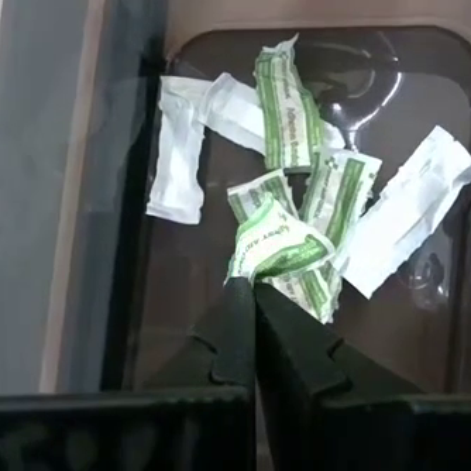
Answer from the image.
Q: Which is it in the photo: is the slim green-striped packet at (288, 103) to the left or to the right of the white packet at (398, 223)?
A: left
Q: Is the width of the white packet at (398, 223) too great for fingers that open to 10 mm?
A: Yes
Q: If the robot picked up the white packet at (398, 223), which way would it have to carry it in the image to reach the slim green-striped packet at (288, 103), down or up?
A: up
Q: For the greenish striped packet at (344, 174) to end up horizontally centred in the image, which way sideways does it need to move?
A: left
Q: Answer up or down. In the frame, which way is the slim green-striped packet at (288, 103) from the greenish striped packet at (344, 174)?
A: up
